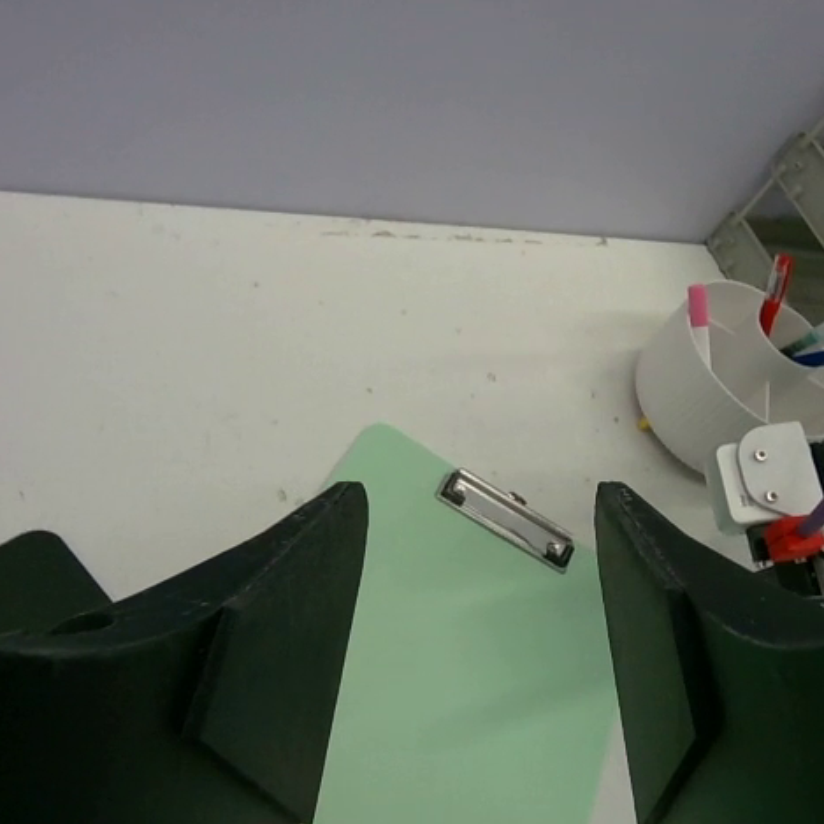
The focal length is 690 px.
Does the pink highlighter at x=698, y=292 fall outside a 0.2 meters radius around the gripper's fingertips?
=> yep
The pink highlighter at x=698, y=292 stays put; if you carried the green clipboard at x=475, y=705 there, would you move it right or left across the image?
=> right
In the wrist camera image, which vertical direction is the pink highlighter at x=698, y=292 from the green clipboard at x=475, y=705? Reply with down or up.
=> up
